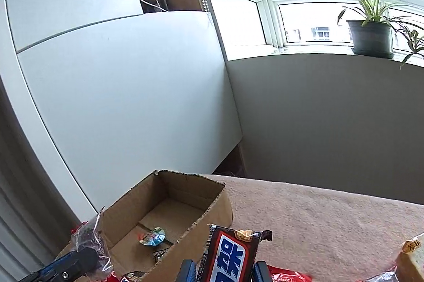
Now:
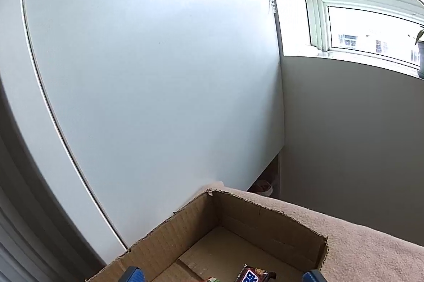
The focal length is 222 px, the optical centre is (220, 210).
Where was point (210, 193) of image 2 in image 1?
[156, 173]
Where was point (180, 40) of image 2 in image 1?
[129, 69]
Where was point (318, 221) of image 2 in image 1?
[240, 183]
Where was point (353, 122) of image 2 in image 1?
[296, 106]
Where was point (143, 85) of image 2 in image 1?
[105, 106]
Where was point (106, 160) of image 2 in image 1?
[85, 159]
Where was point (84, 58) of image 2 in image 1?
[64, 93]
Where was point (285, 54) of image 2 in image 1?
[229, 58]
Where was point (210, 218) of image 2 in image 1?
[160, 192]
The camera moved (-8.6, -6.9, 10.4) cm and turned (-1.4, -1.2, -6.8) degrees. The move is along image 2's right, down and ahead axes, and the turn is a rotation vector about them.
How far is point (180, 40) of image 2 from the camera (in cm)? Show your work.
Match in image 1: (129, 69)
Lens distortion: too large to triangulate
Estimated depth ≈ 26.1 cm
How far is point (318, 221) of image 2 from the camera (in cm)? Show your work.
Match in image 1: (240, 183)
Lens distortion: too large to triangulate
Estimated depth ≈ 29.1 cm
